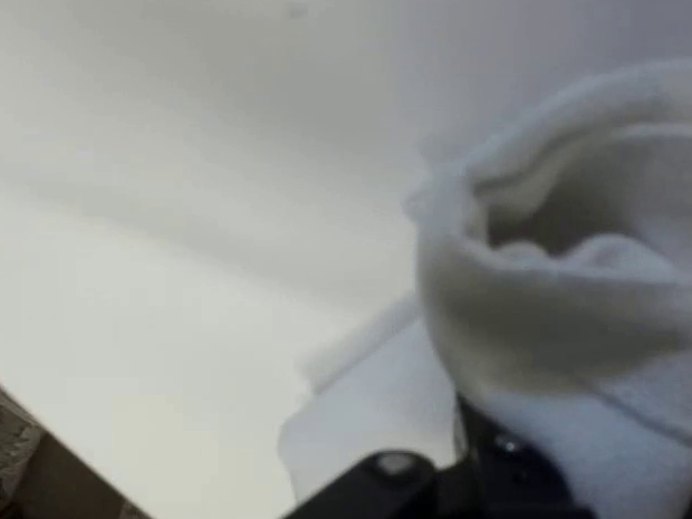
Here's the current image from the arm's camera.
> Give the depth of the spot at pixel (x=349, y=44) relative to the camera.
Close to 17.2 cm.
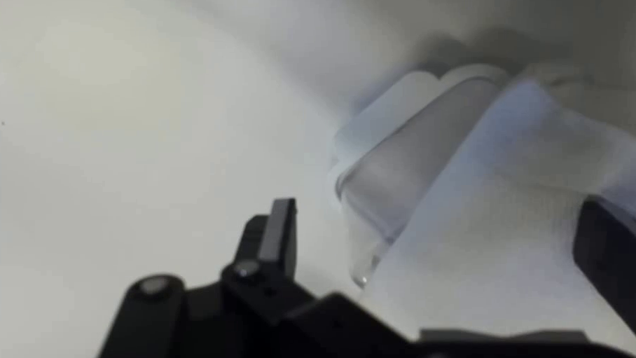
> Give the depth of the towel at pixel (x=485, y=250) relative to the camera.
Close to 16.7 cm.
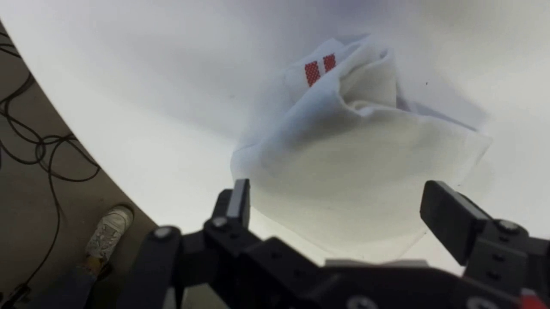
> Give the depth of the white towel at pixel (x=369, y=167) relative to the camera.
Close to 23.5 cm.
